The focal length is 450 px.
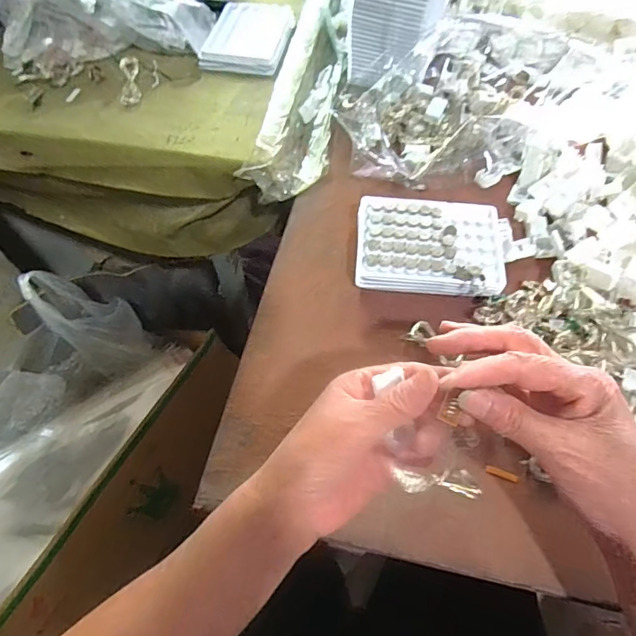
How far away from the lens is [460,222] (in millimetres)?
433

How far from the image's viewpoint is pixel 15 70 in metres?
0.558

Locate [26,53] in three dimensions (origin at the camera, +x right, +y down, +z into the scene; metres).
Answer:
(-0.375, -0.340, 0.567)

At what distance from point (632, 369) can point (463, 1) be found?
1.927ft

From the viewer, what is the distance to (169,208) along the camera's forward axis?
0.546 metres

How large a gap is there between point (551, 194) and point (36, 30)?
652 mm

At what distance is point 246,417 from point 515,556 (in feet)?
0.700

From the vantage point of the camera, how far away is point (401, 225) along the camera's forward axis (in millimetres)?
425

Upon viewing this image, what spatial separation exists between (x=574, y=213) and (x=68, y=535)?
642mm

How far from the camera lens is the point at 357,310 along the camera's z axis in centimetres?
41.0

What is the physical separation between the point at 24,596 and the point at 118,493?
129 mm

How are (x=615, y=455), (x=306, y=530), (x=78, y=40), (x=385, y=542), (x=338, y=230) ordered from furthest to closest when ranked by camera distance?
(x=78, y=40), (x=338, y=230), (x=385, y=542), (x=306, y=530), (x=615, y=455)

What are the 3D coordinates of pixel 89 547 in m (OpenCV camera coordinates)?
(-0.268, 0.270, 0.533)

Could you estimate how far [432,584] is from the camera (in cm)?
53.9

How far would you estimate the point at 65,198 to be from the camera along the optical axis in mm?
617

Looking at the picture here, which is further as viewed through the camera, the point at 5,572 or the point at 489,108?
the point at 5,572

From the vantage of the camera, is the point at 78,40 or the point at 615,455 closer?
the point at 615,455

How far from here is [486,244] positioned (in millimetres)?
421

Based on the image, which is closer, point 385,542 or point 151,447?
point 385,542

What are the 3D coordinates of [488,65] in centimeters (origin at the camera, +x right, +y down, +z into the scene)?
(23.2, -34.5, 60.7)

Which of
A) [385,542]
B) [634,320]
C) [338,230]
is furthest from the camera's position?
[338,230]

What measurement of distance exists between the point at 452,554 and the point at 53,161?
566 millimetres

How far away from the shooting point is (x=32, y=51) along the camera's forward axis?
1.863ft
